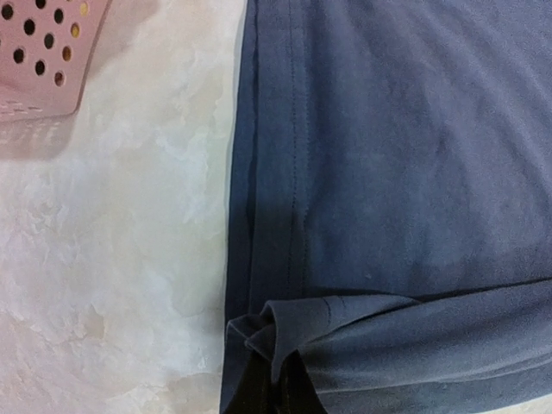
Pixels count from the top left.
what depth is pixel column 392, row 363 at
Roughly is fine. Don't use digits.
One hundred thirteen millimetres.
Do you have the basket in sight? Reply YES or NO.
YES.
Please give distance of pixel column 127, row 173 from pixel column 226, row 15. Roughly is fine. Don't use digits.
Ninety-seven millimetres.
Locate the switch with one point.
Not in view.
